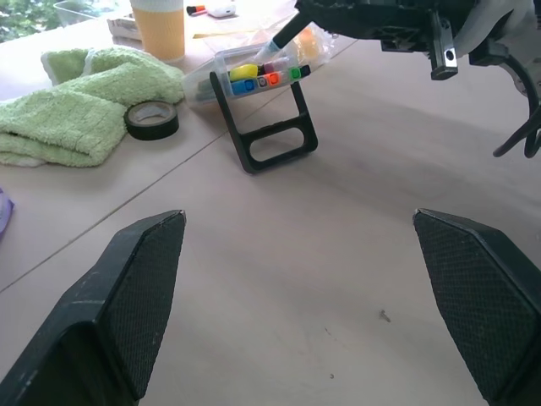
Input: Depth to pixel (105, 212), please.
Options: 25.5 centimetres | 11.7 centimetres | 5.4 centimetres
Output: 25.5 centimetres
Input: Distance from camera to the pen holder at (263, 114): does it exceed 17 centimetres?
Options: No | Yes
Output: Yes
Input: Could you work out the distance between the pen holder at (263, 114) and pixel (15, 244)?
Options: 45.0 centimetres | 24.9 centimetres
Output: 24.9 centimetres
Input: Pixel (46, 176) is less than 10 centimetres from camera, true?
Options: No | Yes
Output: No
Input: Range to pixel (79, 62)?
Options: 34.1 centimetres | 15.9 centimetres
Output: 34.1 centimetres
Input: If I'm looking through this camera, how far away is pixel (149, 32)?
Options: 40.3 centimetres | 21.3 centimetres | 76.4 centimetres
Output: 40.3 centimetres
